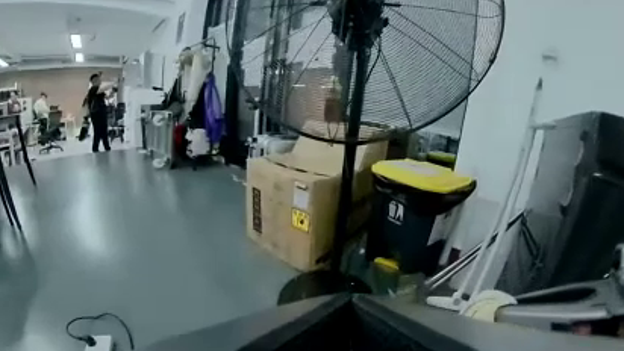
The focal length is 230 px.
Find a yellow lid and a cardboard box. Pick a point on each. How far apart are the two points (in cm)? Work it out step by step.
Yellow lid: at (420, 176), depth ≈ 90.1 cm
Cardboard box: at (293, 189), depth ≈ 96.6 cm
Offset in the image plane ≈ 53.3 cm
Depth offset = 96.6 - 90.1 = 6.5 cm
Distance = √(offset in the image plane² + depth offset²) = √(53.3² + 6.5²) = 53.7 cm
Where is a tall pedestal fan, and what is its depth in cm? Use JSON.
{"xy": [367, 11], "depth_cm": 51.0}
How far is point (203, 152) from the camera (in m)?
2.444
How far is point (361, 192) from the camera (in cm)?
126.2
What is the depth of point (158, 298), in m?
0.709
